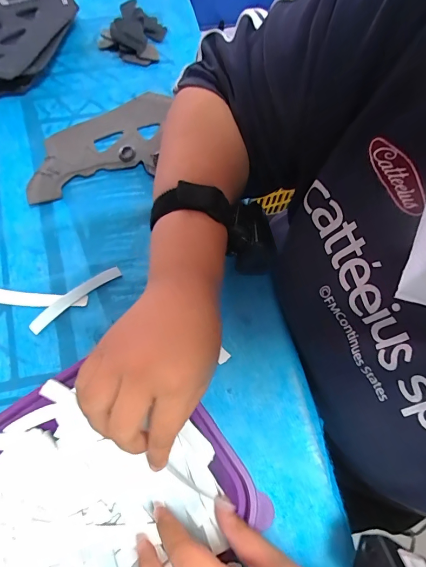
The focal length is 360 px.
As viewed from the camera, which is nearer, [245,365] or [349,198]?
[349,198]

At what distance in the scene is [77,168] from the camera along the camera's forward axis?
1.394ft

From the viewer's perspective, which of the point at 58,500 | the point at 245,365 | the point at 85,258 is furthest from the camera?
the point at 85,258

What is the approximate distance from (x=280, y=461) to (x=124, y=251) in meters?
0.253

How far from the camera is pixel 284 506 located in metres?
0.276

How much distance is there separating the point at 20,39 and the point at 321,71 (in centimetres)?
41.6

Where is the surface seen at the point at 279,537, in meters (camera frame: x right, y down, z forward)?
(0.053, 0.202, 0.264)

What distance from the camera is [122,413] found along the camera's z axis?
0.206 m

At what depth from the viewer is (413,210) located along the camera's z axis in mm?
243

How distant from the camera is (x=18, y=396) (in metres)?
0.318

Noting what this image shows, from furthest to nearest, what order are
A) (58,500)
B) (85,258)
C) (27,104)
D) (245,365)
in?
(27,104)
(85,258)
(245,365)
(58,500)

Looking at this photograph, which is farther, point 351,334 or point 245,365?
point 245,365

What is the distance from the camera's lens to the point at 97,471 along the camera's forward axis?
0.277m

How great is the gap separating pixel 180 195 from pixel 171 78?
0.993ft

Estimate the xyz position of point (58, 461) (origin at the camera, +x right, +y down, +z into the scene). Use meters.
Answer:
(-0.122, 0.142, 0.273)

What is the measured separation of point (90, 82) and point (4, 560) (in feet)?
1.687

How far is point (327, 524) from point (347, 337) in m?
0.152

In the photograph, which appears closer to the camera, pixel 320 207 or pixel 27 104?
pixel 320 207

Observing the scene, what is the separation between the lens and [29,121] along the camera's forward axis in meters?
0.461

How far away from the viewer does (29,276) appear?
1.210ft

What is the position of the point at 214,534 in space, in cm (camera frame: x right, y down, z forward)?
(0.1, 17.9, 23.8)

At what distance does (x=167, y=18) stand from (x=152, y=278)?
46.1 cm

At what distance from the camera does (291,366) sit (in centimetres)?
32.8
